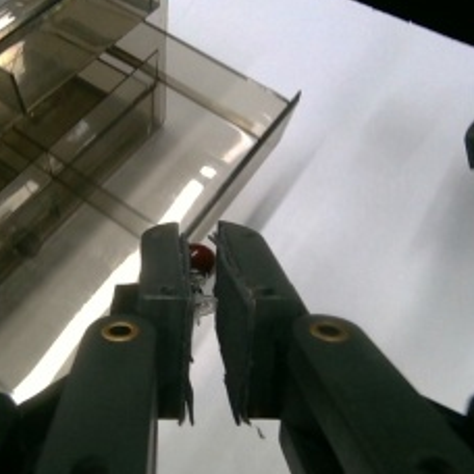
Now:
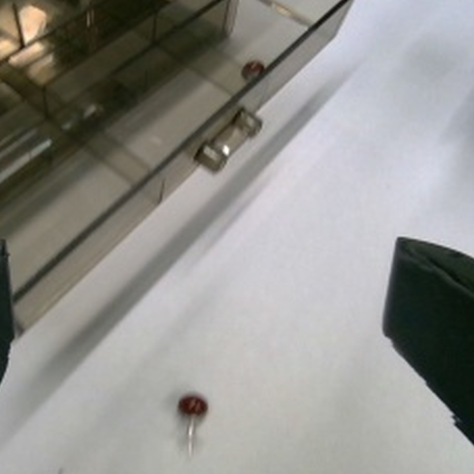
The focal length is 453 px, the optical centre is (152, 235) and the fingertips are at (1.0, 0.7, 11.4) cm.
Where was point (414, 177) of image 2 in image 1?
[384, 305]
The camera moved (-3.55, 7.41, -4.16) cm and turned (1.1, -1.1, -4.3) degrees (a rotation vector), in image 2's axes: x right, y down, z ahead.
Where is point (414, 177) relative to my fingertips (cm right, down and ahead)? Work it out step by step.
Same point in image 1: (384, 305)
Lens distortion: small
Corrected for the turn = (384, 305) rotated by (-1.1, 1.1, 4.3) degrees = (390, 332)
Shift in y = 332 - 177 = 155 px
Pixels from centre = 332 - 235 = 97 px
Depth = (focal length × move down - pixels from centre × move ahead) / shift = (453 × 7.41 - 97 × (-4.16)) / 155 = (3356.73 - (-403.52)) / 155 = 3760.25 / 155 = 24.3 cm
Right of the camera = (x - centre x) × depth / focal length = (414 - 152) × 24.3 / 453 = 14.1 cm
Down from the camera = (y - centre y) × depth / focal length = (177 - 235) × 24.3 / 453 = -3.1 cm
Offset = (right, down, depth) - fingertips = (14.1, -3.1, 24.3) - (1.0, 0.7, 11.4) = (13.1, -3.8, 12.9) cm
Between the fingers? no
